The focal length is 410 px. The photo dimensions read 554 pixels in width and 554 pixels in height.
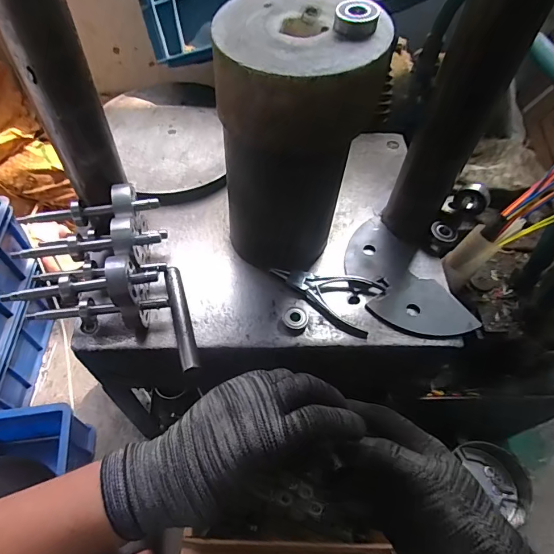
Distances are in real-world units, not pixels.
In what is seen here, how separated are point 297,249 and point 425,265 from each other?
0.564ft

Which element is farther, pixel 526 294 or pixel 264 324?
pixel 526 294

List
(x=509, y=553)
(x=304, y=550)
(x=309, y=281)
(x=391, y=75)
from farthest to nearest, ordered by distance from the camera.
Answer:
(x=391, y=75), (x=304, y=550), (x=309, y=281), (x=509, y=553)

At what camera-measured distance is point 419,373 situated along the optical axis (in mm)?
556

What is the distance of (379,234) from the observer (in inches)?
22.44

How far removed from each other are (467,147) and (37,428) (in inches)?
35.68

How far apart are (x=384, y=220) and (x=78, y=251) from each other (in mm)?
394

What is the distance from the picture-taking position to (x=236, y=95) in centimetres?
34.9

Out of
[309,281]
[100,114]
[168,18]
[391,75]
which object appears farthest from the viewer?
[391,75]

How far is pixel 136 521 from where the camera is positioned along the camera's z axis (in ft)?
0.804

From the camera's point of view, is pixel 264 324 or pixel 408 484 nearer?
pixel 408 484

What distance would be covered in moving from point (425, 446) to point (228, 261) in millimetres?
331

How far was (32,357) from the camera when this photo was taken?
88.4 centimetres

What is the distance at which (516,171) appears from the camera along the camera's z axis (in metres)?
0.721

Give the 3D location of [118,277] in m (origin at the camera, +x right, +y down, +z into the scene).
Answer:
(-0.158, 0.002, 0.392)

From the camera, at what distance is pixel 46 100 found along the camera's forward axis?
15.15 inches

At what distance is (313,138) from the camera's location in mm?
375

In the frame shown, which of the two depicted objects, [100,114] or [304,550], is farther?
[304,550]

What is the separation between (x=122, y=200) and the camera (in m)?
0.454

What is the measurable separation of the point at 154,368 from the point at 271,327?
0.214 meters

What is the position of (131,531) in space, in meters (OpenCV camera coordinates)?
(-0.097, 0.170, 0.247)

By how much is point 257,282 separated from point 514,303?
0.382 m

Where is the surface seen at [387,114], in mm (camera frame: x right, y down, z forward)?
(200, -298, 816)
